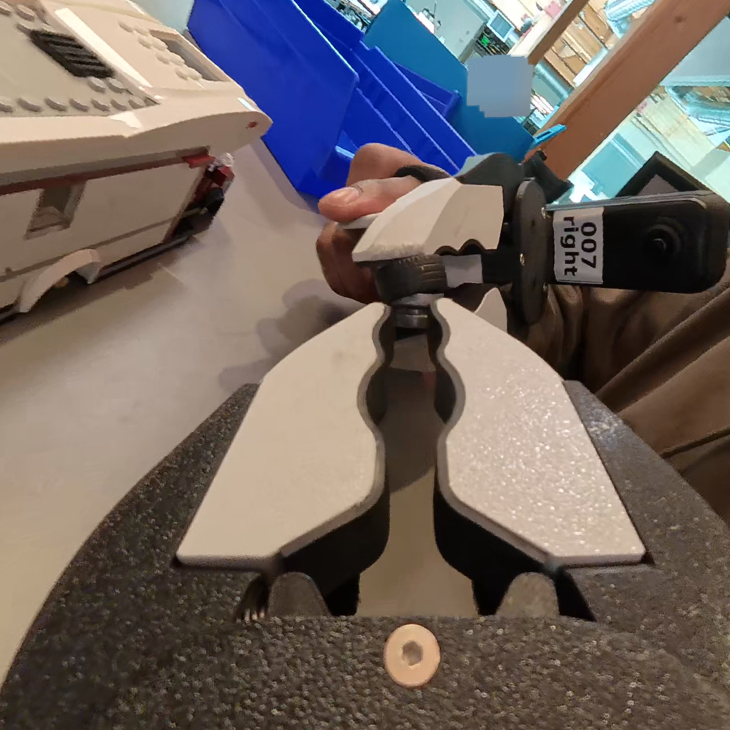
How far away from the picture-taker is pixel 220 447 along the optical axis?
0.084 metres

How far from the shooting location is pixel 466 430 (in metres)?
0.082

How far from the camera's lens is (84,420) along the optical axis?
163 millimetres

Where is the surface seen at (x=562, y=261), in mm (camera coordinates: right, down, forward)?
(110, -58, 240)

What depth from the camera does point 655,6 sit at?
1.307m

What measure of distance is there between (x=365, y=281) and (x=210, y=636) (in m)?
0.200

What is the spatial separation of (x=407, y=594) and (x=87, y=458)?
0.418 feet

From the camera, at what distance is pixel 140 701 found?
0.051 metres

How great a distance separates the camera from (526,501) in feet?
0.228

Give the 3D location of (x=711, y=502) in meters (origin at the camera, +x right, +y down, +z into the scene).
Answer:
(0.178, 0.070, 0.220)

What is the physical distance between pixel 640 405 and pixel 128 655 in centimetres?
30.7

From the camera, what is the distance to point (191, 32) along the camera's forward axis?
47.3 centimetres

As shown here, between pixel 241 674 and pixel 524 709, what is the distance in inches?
1.14

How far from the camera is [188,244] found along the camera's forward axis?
0.255 metres

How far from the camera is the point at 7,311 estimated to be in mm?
165

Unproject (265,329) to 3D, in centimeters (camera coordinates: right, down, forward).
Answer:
(-4.9, -2.0, 24.6)

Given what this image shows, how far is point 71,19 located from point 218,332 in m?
0.123

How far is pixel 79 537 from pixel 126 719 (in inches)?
4.26
